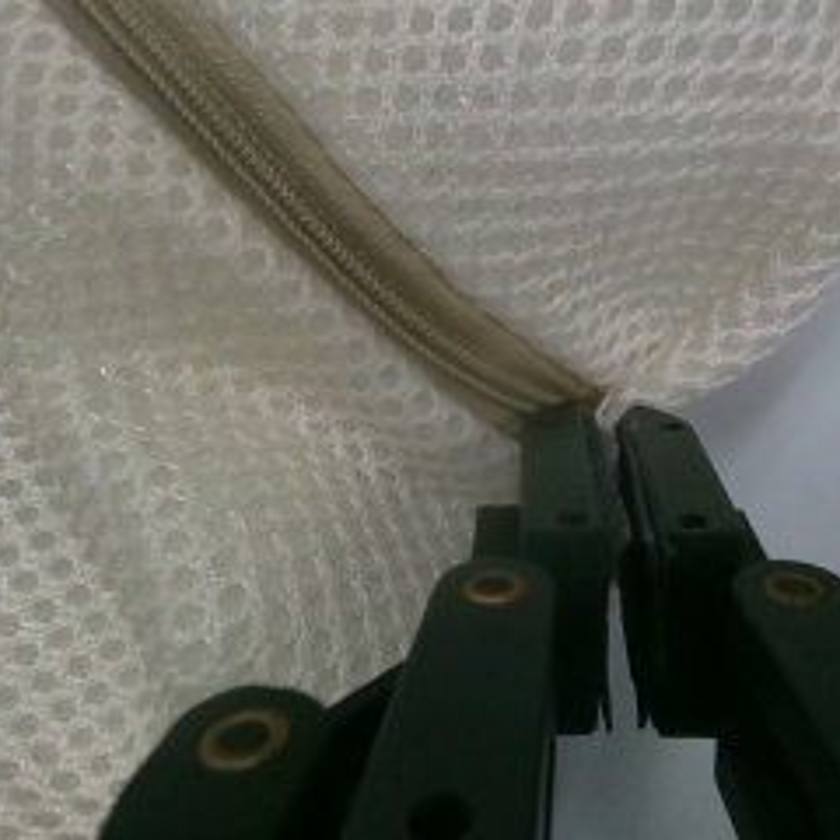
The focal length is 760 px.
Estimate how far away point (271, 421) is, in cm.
11.9
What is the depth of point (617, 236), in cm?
11.1
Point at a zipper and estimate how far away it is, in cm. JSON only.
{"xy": [246, 131], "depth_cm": 9.6}
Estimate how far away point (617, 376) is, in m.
0.129
